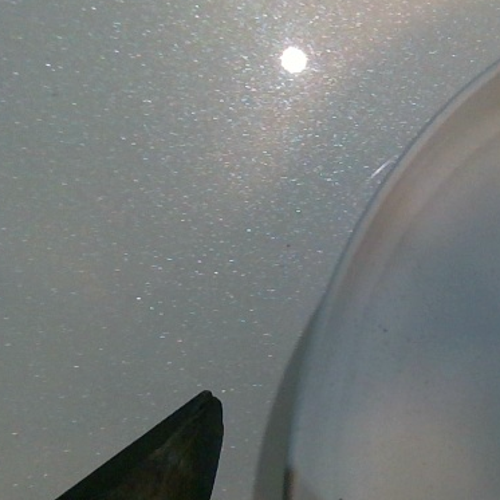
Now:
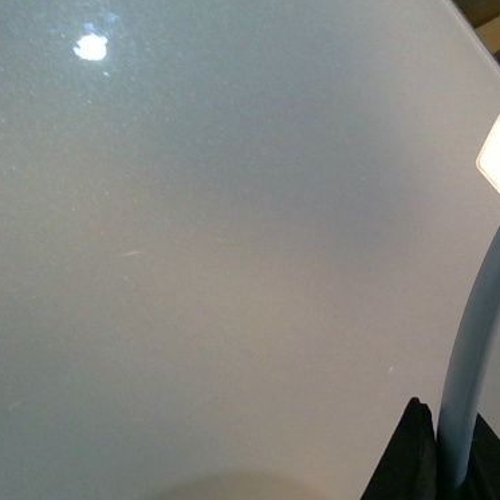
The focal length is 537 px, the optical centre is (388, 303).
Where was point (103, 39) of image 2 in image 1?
out of view
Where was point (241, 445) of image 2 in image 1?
out of view
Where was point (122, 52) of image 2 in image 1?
out of view
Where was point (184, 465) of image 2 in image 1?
out of view
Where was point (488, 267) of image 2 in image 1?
moved
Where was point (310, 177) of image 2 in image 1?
out of view
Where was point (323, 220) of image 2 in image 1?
out of view
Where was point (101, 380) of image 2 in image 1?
out of view
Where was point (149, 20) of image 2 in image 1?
out of view
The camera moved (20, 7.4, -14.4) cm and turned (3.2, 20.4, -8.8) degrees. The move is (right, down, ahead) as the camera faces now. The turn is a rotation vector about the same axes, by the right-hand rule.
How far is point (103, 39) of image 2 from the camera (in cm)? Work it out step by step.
Match in image 1: out of view, so can't triangulate
Depth ≈ 32.6 cm
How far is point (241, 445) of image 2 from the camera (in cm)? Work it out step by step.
Match in image 1: out of view, so can't triangulate
Depth ≈ 36.4 cm
